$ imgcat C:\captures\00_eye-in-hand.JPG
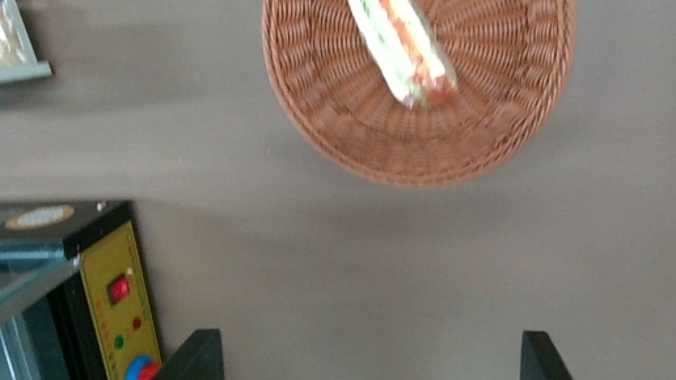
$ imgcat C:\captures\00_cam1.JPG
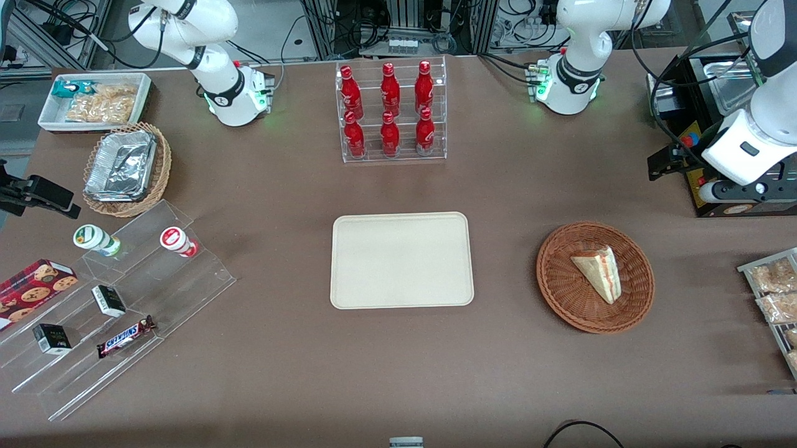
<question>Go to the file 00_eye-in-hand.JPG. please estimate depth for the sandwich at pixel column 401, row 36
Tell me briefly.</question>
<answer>The depth is 428 millimetres.</answer>
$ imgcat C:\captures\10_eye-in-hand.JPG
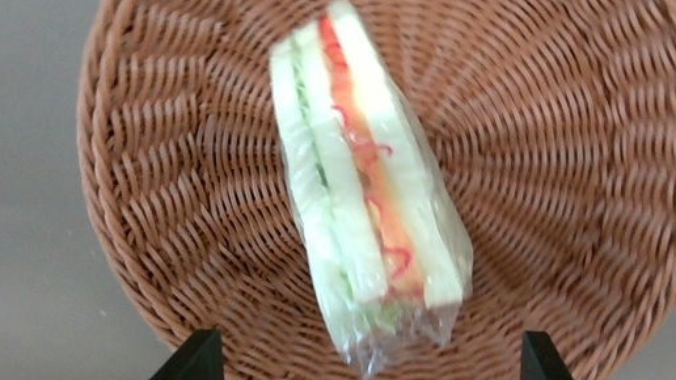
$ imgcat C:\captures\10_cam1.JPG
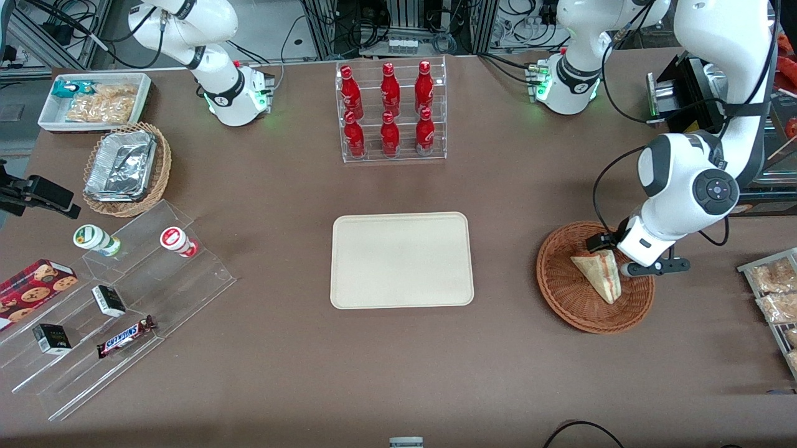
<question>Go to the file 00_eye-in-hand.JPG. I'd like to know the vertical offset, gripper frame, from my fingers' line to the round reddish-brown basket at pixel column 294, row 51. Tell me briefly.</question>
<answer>Just 117 millimetres up.</answer>
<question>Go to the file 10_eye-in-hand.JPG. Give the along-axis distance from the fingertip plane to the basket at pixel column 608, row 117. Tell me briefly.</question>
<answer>109 millimetres.</answer>
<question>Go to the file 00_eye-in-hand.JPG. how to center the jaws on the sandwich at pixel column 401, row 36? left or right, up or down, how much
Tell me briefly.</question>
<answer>Jog 4 millimetres to the right and 124 millimetres up.</answer>
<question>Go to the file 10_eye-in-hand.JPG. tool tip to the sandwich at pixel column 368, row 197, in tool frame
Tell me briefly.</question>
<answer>The fingertips need to go 3 millimetres to the left, 43 millimetres up and 16 millimetres forward.</answer>
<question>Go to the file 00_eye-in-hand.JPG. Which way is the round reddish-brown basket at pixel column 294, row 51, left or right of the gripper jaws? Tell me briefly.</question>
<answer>The round reddish-brown basket at pixel column 294, row 51? left.</answer>
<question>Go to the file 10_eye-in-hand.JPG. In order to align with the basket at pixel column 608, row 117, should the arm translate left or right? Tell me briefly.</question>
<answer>For the basket at pixel column 608, row 117, it's right.</answer>
